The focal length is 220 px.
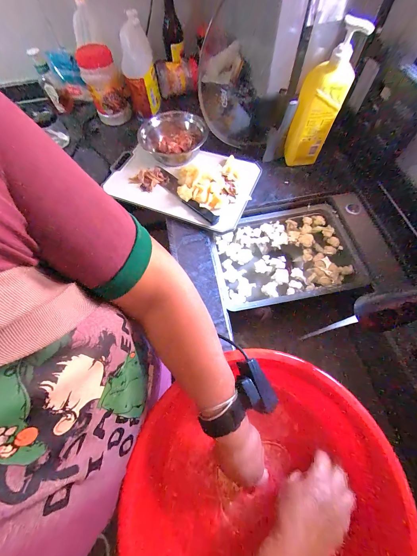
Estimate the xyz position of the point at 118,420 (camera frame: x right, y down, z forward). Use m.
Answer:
(-0.091, 0.144, 0.226)

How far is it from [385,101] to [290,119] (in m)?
0.184

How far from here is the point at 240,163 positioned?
613 mm

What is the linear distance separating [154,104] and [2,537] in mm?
870

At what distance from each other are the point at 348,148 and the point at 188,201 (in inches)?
16.34

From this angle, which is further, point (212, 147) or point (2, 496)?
point (212, 147)

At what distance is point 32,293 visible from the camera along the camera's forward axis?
150 millimetres

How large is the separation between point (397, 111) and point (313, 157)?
17.3cm

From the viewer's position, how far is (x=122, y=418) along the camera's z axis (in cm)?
23.3

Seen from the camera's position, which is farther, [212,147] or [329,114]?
[212,147]

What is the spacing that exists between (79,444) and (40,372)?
7.5 cm

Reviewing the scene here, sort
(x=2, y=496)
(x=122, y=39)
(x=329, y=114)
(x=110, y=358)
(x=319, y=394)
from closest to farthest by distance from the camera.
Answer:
(x=2, y=496) → (x=110, y=358) → (x=319, y=394) → (x=329, y=114) → (x=122, y=39)

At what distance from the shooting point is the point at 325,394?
0.312 meters

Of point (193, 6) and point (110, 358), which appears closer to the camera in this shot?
point (110, 358)

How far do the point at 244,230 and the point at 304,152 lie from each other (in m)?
0.254

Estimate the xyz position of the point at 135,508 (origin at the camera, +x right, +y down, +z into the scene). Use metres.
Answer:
(-0.085, 0.269, 0.262)

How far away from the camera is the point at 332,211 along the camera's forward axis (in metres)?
0.583

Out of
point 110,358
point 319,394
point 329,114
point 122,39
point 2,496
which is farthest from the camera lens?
point 122,39

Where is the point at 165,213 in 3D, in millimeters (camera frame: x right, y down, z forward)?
(-111, -164, 572)

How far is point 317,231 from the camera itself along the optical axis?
1.930ft

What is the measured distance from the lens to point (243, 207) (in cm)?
57.4

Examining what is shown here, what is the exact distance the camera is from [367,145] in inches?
20.61

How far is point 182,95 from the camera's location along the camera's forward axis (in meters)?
0.744
